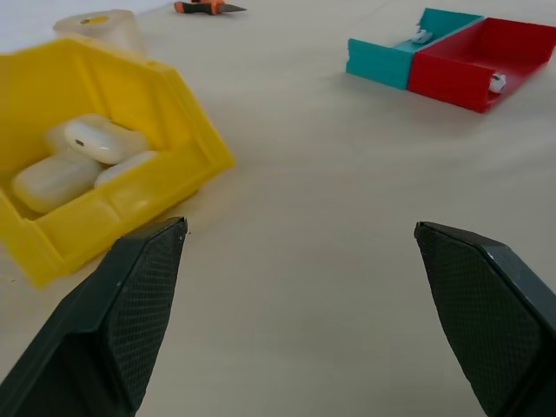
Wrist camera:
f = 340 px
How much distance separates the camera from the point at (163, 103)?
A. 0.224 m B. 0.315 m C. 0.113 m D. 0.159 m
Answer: A.
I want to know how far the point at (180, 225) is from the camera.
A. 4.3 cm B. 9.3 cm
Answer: B.
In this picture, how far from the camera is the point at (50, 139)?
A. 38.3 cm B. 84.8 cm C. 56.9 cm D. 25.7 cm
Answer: D.
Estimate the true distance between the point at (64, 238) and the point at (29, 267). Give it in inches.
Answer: 0.7 in.
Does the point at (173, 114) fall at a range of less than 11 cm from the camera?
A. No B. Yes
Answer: A.
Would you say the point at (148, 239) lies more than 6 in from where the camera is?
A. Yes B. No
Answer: B.
